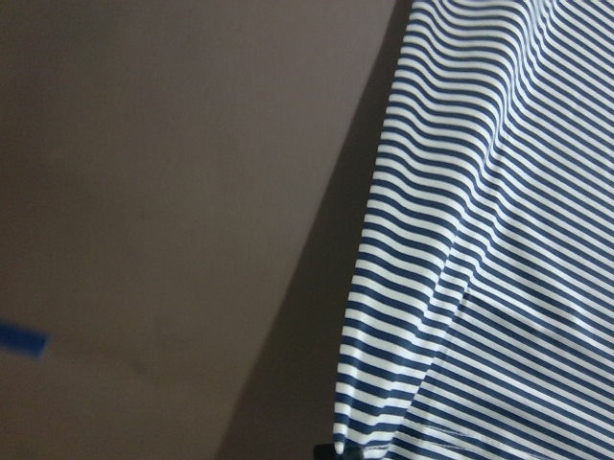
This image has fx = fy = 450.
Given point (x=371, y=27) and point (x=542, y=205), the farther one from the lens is point (x=542, y=205).
